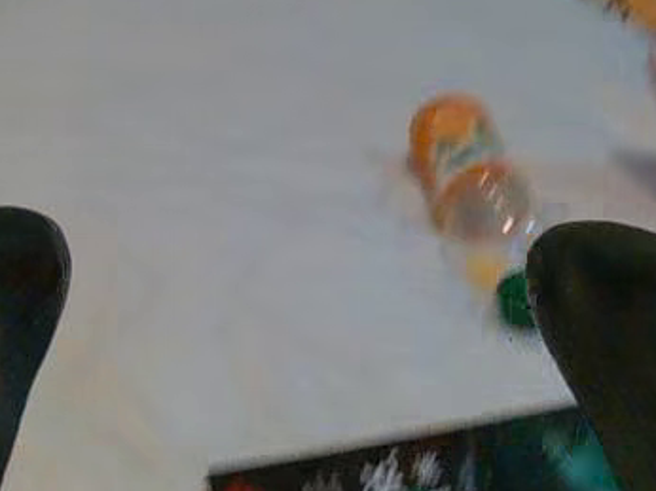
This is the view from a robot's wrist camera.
### I wonder if the surface at (416,218) is further away from the camera than the surface at (387,319). Write 1 for yes and 0 for no.
1

### Looking at this photo, what's the depth of the surface at (355,264)? Give it in meters.
0.444 meters

### How much distance separates the camera from the surface at (469,273)? Give it in meters.
0.449 meters

